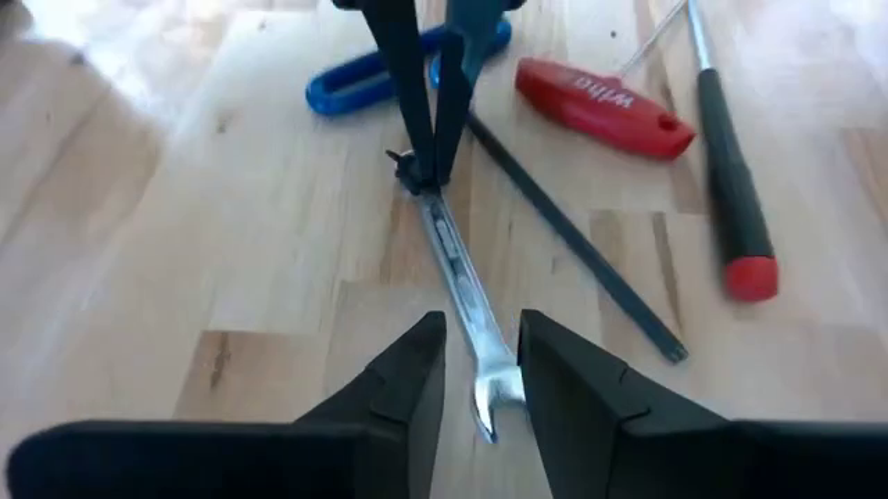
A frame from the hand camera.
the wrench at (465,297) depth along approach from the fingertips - 3 centimeters
